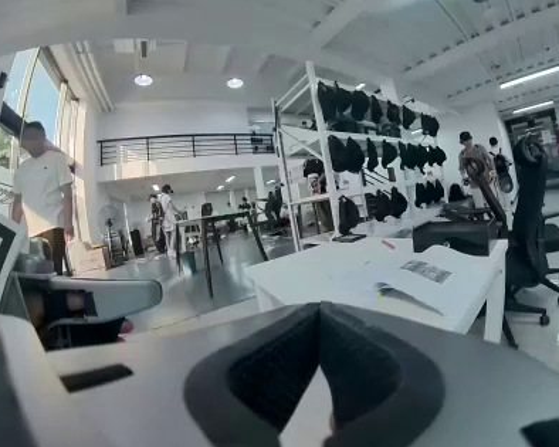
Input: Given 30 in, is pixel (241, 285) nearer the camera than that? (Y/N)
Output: N
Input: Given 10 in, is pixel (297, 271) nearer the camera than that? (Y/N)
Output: N
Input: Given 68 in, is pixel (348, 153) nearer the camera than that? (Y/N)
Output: Y
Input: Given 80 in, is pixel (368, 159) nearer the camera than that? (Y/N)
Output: Y
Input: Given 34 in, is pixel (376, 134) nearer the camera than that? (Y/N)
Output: N
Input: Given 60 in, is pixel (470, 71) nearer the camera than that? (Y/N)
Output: N
